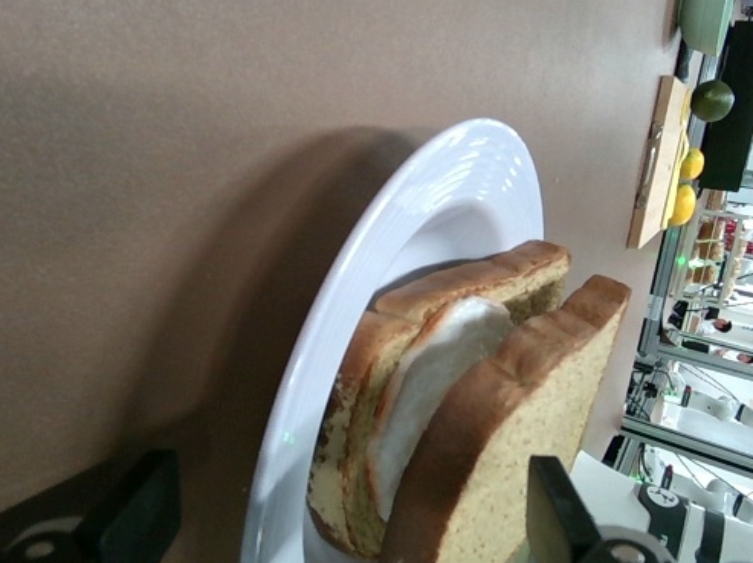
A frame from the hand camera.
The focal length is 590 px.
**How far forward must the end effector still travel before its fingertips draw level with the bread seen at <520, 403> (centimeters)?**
1.8 cm

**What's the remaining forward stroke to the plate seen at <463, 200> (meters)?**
0.056 m

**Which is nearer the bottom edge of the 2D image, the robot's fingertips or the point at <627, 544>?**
the point at <627, 544>

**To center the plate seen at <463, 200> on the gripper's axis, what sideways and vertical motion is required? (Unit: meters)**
right: 0.036 m, then up: 0.081 m

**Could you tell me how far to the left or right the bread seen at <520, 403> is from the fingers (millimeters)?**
right: 50 mm

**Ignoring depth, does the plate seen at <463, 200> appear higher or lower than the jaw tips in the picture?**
higher

